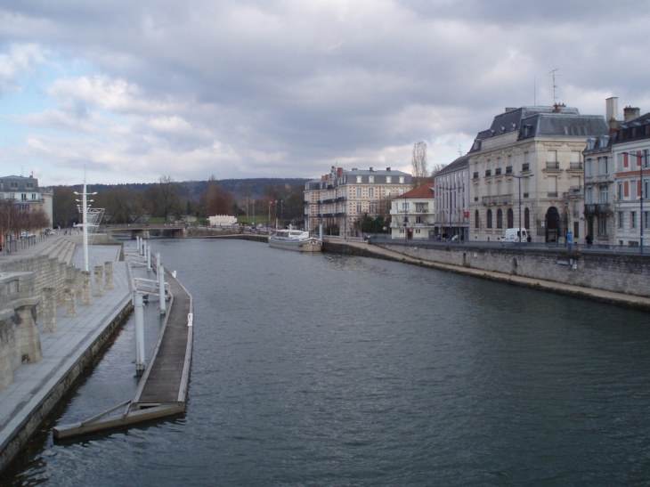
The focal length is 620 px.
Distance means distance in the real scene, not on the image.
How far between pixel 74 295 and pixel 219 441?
37.2 ft

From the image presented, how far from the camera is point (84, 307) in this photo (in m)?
24.0

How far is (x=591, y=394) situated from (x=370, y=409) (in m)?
5.35

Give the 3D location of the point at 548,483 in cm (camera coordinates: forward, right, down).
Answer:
(1036, 373, 402)

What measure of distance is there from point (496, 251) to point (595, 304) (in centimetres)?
1274

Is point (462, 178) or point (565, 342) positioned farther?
point (462, 178)

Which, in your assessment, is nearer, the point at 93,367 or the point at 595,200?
the point at 93,367

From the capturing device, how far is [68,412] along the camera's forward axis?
13422 mm

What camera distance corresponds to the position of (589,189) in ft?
134

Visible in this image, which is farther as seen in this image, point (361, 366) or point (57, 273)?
point (57, 273)

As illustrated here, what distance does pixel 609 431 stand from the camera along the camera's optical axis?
12438mm

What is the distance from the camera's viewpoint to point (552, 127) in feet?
155

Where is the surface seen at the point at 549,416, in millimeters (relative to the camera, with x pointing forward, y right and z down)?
(13242, 4803, 3690)

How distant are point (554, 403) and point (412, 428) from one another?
3.65 metres

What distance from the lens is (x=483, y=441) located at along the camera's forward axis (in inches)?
475

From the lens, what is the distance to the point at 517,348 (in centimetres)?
1920

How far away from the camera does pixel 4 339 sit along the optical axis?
1286 centimetres

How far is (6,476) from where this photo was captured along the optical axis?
10445 mm

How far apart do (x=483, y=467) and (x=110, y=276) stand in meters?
24.5

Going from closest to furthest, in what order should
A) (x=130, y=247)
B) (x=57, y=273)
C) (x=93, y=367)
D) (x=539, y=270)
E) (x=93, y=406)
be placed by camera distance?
(x=93, y=406), (x=93, y=367), (x=57, y=273), (x=539, y=270), (x=130, y=247)

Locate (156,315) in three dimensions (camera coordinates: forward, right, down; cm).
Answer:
(2505, -682, 291)

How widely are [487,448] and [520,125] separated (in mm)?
42321

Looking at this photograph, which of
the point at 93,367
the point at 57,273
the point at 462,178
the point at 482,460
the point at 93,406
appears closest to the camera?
the point at 482,460
